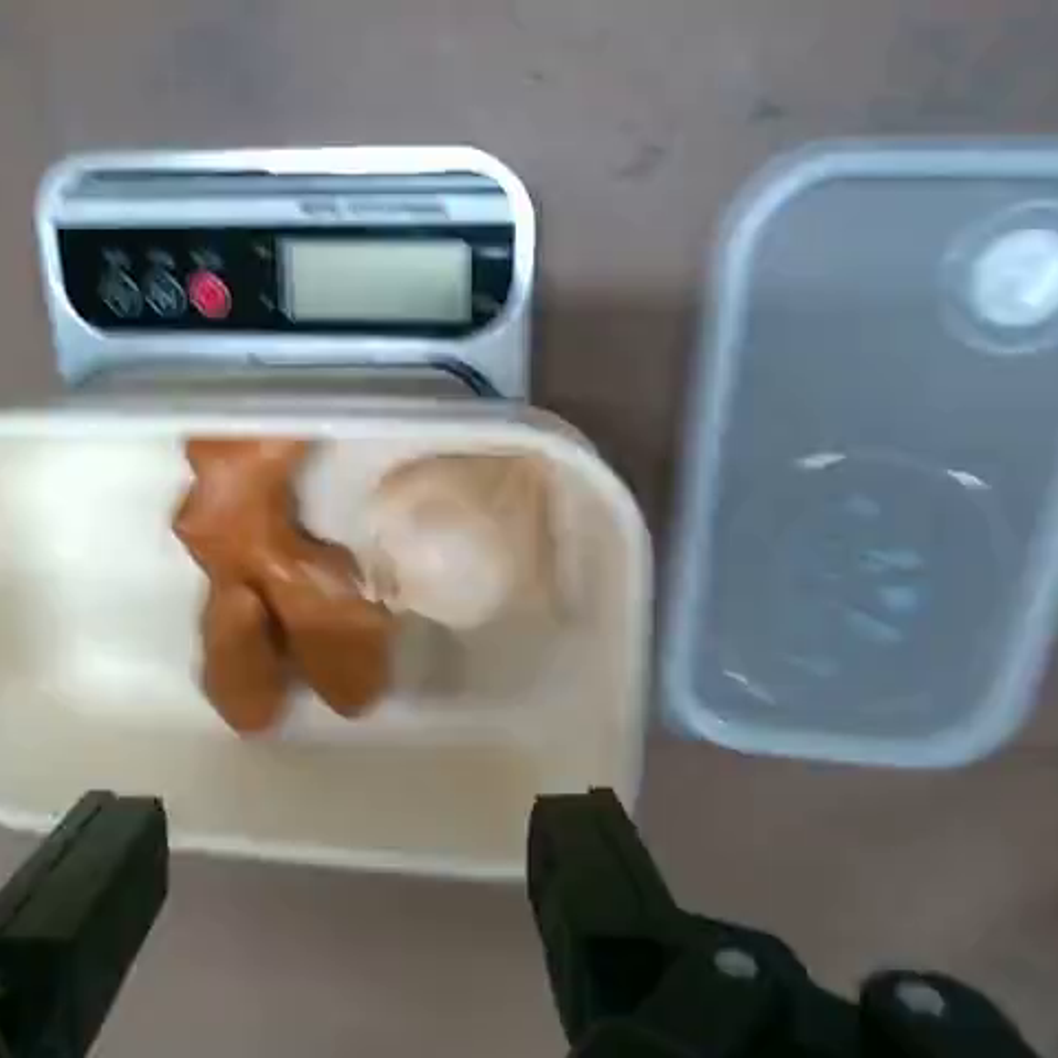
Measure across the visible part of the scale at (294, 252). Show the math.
Real span ≈ 14.8 cm
Edge pixels: (43, 259), (532, 274)
Span in the image = √((532 - 43)² + (274 - 259)²) = 489 px
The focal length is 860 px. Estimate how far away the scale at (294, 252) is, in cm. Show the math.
Distance from the camera = focal length × real span / span in the image = 860 × 14.8 / 489 = 26.0 cm
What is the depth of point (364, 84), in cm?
24.2
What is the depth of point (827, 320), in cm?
24.3
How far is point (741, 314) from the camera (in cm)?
24.6
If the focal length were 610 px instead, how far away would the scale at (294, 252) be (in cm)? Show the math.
Distance from the camera = focal length × real span / span in the image = 610 × 14.8 / 489 = 18.5 cm
